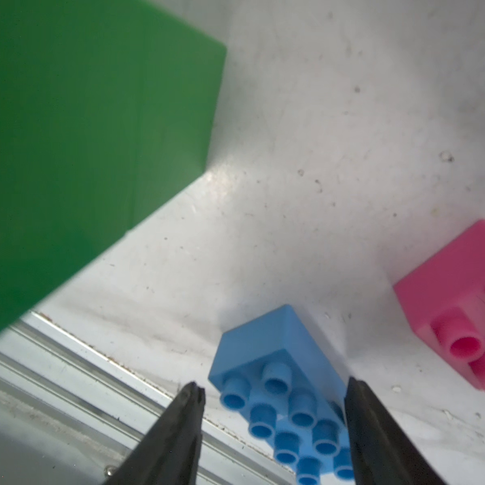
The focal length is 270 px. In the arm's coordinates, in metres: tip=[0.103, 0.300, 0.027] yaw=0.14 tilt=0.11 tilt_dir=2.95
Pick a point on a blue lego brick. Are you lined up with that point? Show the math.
Blue lego brick: at (275, 379)
Spot straight below the gripper: (276, 397)
Gap right in the image ≈ 0.001 m
Gap up in the image ≈ 0.012 m
Image right, in the arm's axes = (cos(yaw), sin(yaw)) = (cos(0.14), sin(0.14)) = (0.990, 0.140)
Image up, in the arm's axes = (-sin(yaw), cos(yaw)) = (-0.140, 0.990)
Move = gap right × image right + gap up × image up = 0.001 × (0.990, 0.140) + 0.012 × (-0.140, 0.990) = (-0.001, 0.012) m
Goal = tip + move = (0.103, 0.300) + (-0.001, 0.012) = (0.102, 0.312) m
Distance to move = √((-0.001)² + 0.012²) = 0.012 m
Lined up (within 0.02 m)? 0.012 < 0.02, so yes
